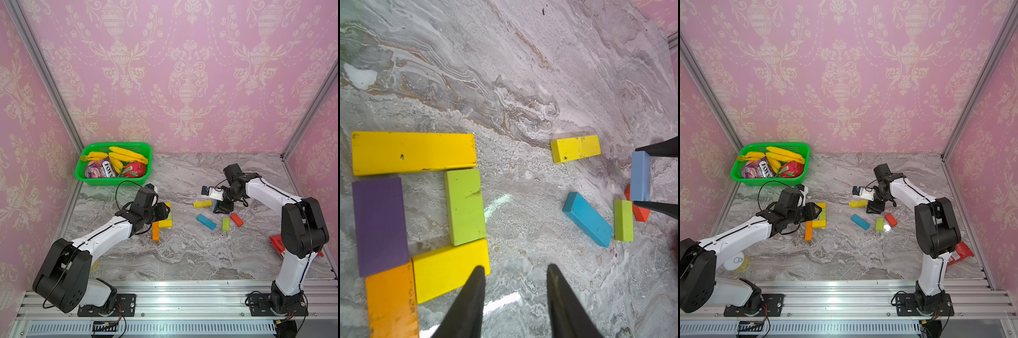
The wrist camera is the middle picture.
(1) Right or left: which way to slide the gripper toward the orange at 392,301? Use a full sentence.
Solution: In the photo, the orange at 392,301 is found to the left of the gripper.
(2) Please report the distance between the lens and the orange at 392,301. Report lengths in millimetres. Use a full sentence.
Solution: As far as I can tell, the orange at 392,301 is 133 mm from the camera.
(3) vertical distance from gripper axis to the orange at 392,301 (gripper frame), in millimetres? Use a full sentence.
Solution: For the arm to point straight at the orange at 392,301, its up/down shift in the gripper's own frame is 51 mm down.
